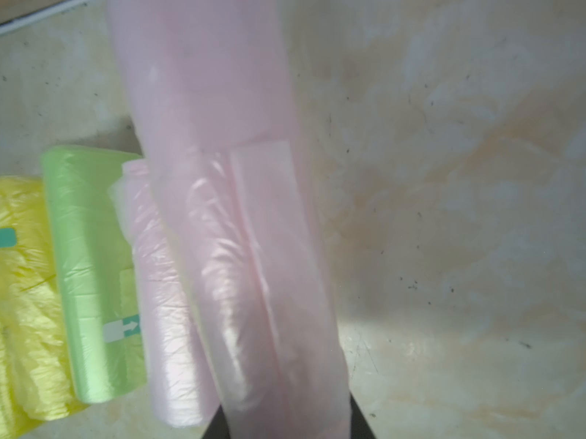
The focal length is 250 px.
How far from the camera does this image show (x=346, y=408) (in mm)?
63

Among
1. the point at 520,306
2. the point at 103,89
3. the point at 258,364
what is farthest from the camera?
the point at 103,89

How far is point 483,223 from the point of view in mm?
118

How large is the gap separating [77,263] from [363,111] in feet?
0.53

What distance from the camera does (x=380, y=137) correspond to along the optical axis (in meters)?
0.13

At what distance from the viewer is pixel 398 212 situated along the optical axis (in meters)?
0.13

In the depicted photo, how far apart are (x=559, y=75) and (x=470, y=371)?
0.433ft

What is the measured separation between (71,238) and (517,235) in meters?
0.22

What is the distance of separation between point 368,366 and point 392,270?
0.05m

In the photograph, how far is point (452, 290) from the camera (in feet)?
0.40

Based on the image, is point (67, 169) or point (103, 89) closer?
point (67, 169)

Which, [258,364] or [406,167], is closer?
[258,364]

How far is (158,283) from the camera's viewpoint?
0.389 feet

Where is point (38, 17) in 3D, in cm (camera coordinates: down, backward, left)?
(-13.3, -18.0, 18.0)

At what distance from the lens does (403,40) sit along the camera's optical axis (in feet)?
0.40

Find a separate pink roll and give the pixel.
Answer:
[241, 227]

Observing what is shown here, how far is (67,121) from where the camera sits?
17.9 centimetres

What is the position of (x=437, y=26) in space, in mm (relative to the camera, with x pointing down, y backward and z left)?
(-83, -119, -66)
